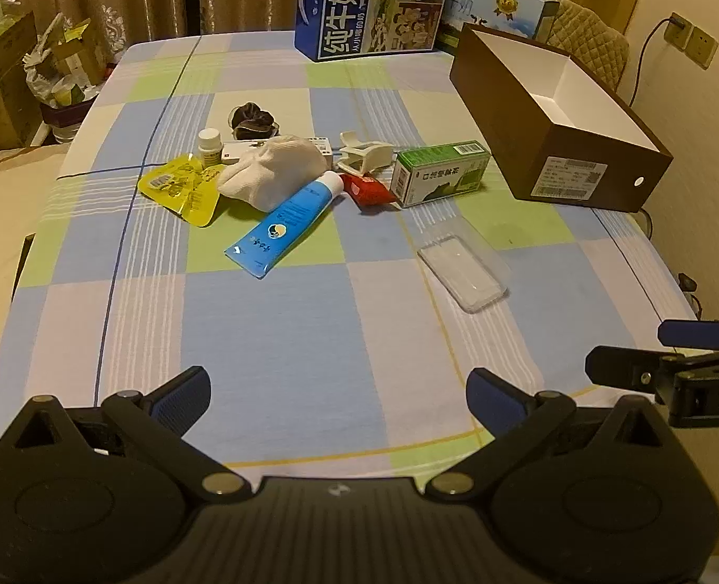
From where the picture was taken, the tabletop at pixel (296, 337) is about 12 inches away.
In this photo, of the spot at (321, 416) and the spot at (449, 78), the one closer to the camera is the spot at (321, 416).
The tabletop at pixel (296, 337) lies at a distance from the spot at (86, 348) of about 7 inches.
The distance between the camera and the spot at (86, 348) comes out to 11 inches.
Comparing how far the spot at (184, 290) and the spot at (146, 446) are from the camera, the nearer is the spot at (146, 446).
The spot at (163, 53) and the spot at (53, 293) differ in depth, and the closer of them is the spot at (53, 293).
